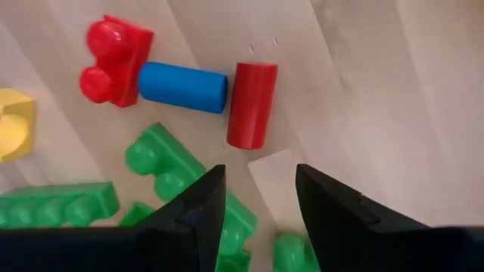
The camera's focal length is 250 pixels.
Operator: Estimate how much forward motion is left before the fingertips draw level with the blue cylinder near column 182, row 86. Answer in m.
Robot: About 0.076 m.
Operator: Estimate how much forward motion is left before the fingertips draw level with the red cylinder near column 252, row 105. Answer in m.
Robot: About 0.068 m.
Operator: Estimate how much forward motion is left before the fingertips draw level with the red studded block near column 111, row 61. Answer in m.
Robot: About 0.083 m.
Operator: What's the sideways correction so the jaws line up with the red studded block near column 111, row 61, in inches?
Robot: 4.0 in left.
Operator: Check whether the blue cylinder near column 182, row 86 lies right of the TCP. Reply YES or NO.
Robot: NO.
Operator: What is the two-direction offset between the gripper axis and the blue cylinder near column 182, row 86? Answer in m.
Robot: 0.052 m left / 0.028 m up.
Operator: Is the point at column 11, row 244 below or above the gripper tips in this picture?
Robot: Below.
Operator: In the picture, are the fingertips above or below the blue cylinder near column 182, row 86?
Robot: Below.
